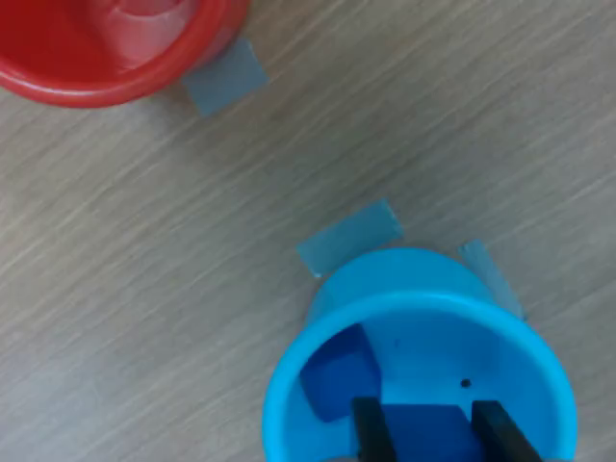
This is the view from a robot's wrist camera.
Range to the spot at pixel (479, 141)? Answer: About 23 cm.
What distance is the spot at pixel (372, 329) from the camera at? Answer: About 26 cm.
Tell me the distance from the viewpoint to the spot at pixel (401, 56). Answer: About 23 cm.
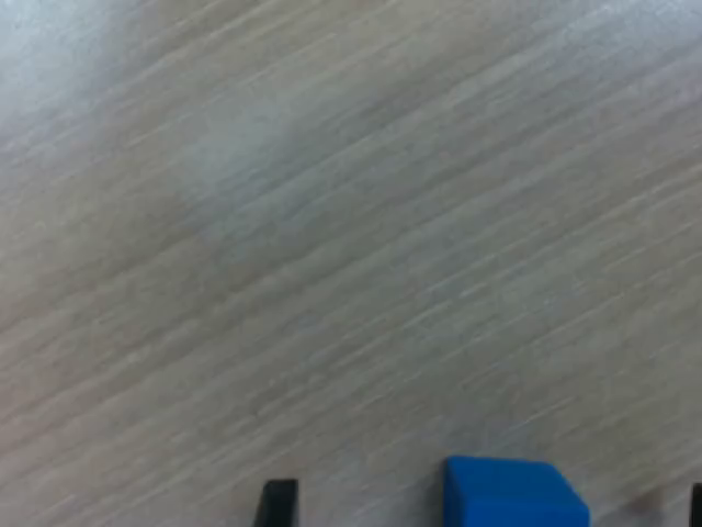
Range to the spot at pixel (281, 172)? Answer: About 15 cm.
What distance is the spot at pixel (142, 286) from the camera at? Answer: About 16 cm.
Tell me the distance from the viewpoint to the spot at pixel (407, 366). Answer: About 16 cm.
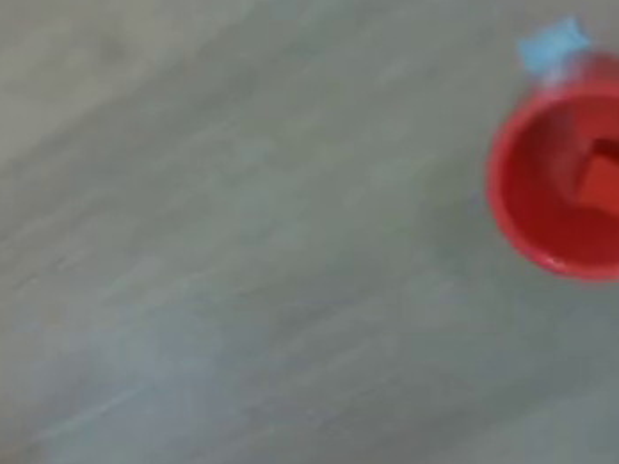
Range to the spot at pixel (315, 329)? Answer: About 63 cm.
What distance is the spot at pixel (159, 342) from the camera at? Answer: About 66 cm.
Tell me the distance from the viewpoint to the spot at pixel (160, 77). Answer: About 58 cm.
